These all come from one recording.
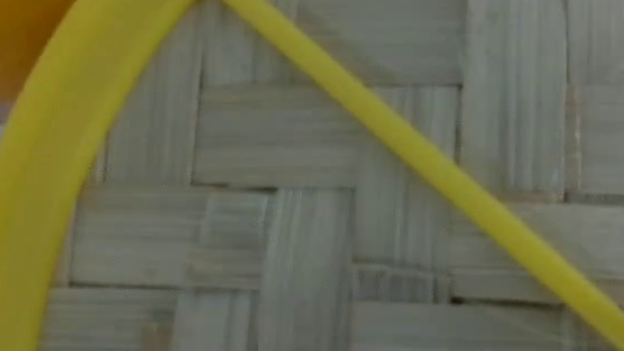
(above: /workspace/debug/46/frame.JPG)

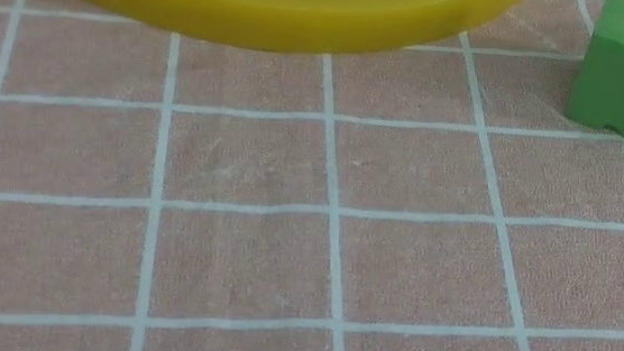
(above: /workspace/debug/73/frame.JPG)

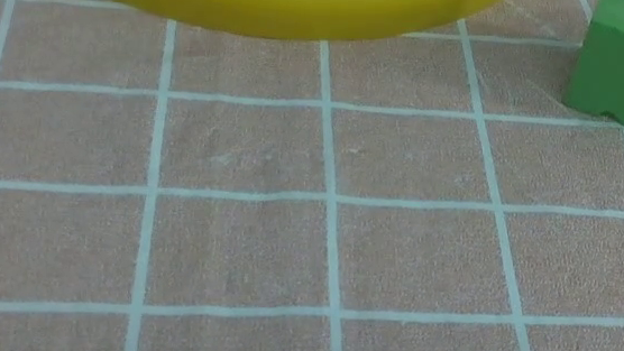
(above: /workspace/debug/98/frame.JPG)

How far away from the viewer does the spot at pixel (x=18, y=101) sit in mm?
Approximately 300mm
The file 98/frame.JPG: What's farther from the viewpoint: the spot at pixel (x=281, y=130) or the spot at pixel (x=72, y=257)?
The spot at pixel (x=281, y=130)
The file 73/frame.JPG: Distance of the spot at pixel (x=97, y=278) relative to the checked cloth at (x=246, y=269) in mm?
Approximately 37mm
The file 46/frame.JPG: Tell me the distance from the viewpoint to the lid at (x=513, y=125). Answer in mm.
Approximately 134mm
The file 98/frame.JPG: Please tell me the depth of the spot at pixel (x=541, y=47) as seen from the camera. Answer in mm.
Approximately 343mm
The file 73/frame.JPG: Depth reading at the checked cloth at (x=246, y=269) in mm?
Approximately 267mm
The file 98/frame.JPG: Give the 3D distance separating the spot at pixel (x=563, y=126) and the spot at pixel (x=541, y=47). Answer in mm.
Approximately 39mm
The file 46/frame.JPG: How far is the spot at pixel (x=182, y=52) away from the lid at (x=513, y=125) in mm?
Approximately 48mm
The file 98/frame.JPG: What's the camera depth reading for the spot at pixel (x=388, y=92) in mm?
Approximately 319mm
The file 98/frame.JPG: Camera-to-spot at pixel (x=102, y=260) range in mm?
Approximately 261mm
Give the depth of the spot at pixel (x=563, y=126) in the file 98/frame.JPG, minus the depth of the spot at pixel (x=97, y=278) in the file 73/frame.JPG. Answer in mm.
56mm
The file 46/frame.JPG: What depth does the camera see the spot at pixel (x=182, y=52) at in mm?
Approximately 148mm
